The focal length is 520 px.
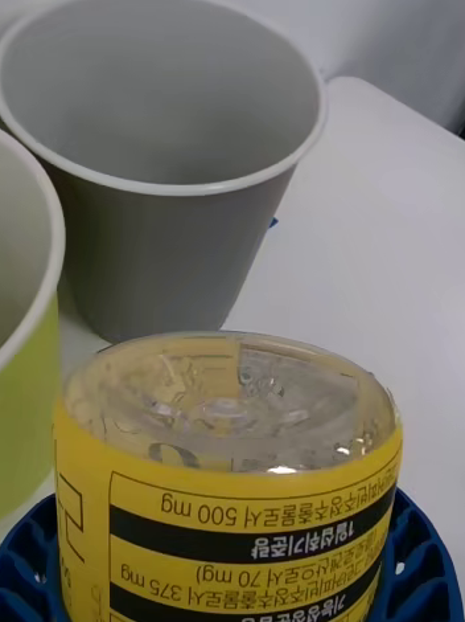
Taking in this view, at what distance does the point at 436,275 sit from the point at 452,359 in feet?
0.36

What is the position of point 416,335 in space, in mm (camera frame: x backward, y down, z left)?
(-525, 25, -185)

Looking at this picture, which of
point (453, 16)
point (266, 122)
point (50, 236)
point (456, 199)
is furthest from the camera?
point (453, 16)

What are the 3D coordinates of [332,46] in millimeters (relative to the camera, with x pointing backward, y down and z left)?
(-661, -335, -126)

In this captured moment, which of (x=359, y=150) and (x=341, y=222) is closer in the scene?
(x=341, y=222)

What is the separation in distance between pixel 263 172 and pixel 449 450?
30.5cm

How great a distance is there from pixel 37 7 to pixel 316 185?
387 mm

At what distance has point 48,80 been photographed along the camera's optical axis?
1.151 feet

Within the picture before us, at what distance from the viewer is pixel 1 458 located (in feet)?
0.91

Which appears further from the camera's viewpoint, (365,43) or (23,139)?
(365,43)

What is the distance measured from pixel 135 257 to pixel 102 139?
14.6cm

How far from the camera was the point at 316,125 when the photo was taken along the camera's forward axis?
0.32 m

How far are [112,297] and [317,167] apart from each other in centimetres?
37.5

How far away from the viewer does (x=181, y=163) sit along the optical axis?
0.46 m

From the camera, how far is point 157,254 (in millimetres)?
328

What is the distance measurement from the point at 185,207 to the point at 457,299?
0.39 m

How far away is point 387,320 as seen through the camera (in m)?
0.53

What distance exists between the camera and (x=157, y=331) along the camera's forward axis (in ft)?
1.41

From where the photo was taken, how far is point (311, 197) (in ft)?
2.05

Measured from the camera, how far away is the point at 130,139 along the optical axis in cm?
43.8

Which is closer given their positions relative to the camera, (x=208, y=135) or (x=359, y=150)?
(x=208, y=135)

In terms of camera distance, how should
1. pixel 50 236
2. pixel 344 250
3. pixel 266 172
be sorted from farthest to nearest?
1. pixel 344 250
2. pixel 266 172
3. pixel 50 236

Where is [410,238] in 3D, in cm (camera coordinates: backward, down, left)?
(-61.0, -8.4, -20.7)
